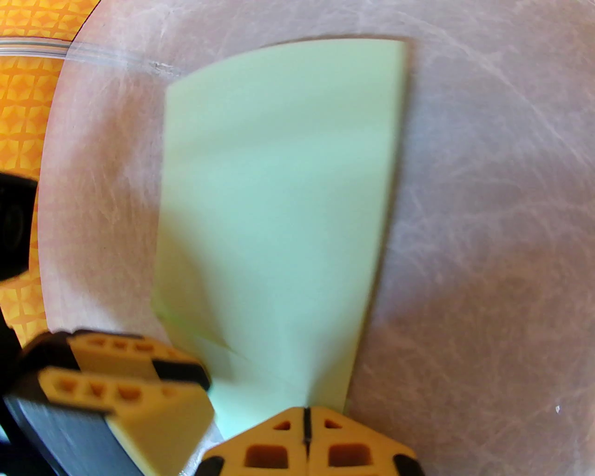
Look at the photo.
In this image, the depth of the point at (109,339) is roughly 4.3 inches.
The point at (218,104) has a depth from the camera of 4.1 inches.
The image puts the point at (221,111) at a depth of 4.1 inches.
